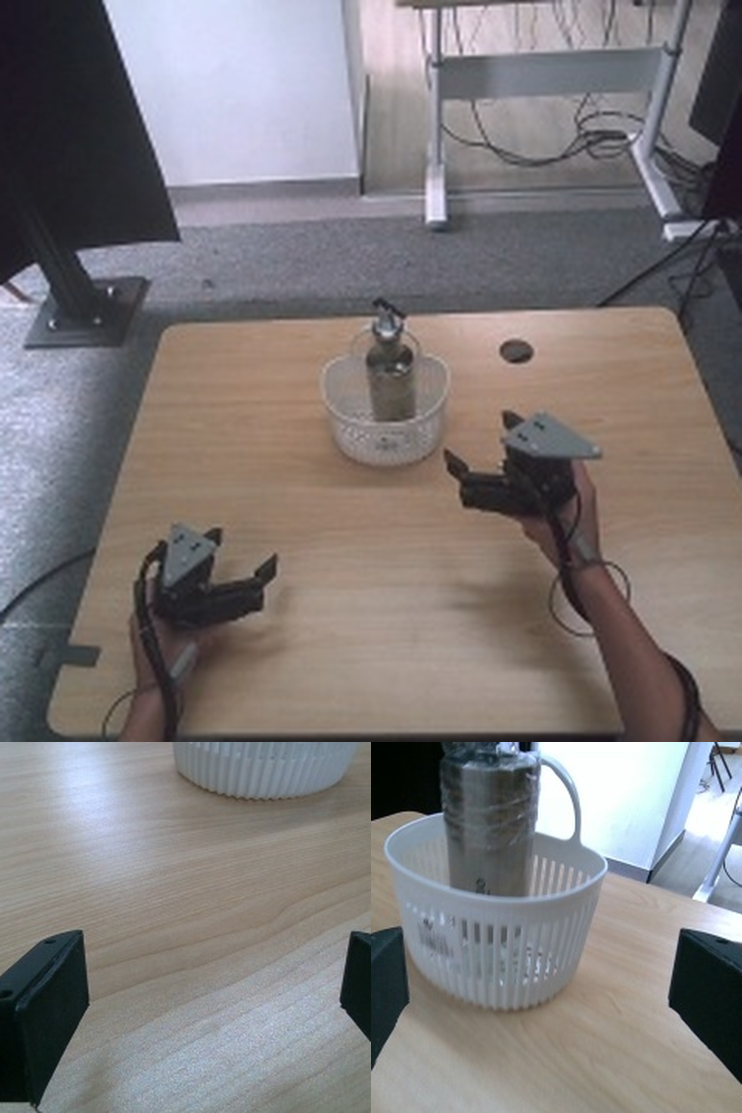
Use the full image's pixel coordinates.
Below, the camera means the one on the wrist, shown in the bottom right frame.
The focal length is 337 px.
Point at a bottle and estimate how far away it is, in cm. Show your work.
Pixel: (489, 823)
Edge pixels: (444, 818), (535, 818)
Size in pixels = 535 - 444 = 91 px
Physical size ≈ 5.4 cm
Depth = focal length × physical size / size in pixels = 337 × 5.4 / 91 = 20.0 cm
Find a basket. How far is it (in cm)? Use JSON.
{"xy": [497, 948], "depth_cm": 20.9}
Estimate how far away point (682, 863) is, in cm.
198.1
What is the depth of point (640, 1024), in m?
0.24
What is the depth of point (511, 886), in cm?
21.3
